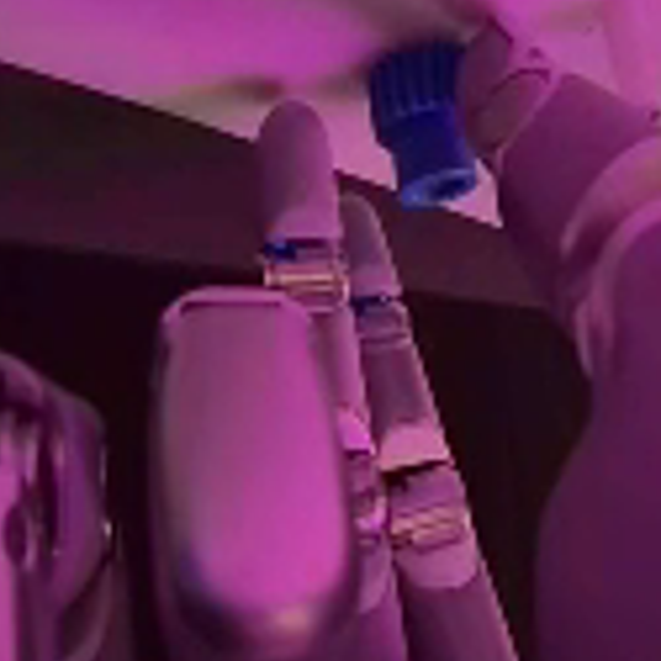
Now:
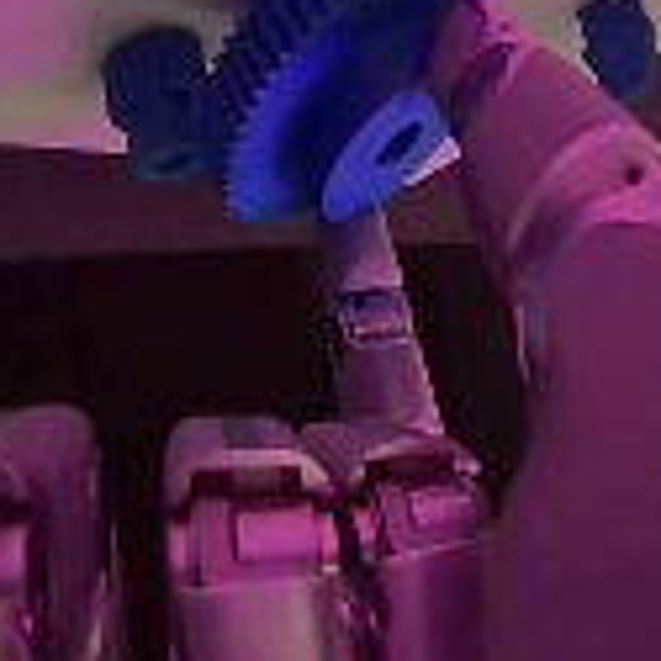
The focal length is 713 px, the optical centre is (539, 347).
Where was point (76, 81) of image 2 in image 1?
[328, 80]
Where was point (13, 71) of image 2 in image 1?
[270, 51]
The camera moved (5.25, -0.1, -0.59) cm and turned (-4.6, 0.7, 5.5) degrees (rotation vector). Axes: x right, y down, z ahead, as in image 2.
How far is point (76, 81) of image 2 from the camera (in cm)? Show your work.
Same point in image 1: (328, 80)
Lens distortion: too large to triangulate
Estimated depth ≈ 12.8 cm
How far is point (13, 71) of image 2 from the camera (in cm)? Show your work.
Same point in image 1: (270, 51)
Lens distortion: too large to triangulate
Estimated depth ≈ 11.4 cm
